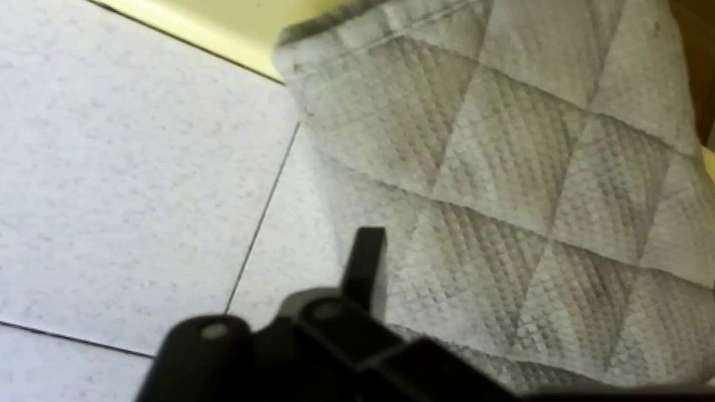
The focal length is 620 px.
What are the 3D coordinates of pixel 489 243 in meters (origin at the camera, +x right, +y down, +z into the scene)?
(0.046, 0.015, 0.213)

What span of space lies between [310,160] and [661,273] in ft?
0.476

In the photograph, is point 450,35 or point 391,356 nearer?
point 391,356

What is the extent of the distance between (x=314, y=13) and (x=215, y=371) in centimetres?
15.7

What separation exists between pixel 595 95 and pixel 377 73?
0.081m

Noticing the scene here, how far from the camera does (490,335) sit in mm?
220

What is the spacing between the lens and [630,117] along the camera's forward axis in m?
0.218

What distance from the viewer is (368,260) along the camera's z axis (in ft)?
0.452

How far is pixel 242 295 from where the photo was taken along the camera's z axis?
0.773ft

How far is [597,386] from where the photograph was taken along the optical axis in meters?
0.238

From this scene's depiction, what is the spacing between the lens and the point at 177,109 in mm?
222

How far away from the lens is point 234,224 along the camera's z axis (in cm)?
23.2

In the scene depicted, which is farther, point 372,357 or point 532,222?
point 532,222

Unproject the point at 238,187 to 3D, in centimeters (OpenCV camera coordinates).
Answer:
(-4.2, -0.5, 23.1)

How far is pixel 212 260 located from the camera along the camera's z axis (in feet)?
0.759

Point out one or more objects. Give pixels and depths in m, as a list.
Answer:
- light grey quilted oven mitt (514, 133): 0.206 m

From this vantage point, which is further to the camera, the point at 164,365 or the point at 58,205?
the point at 58,205

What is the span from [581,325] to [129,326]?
0.163 m
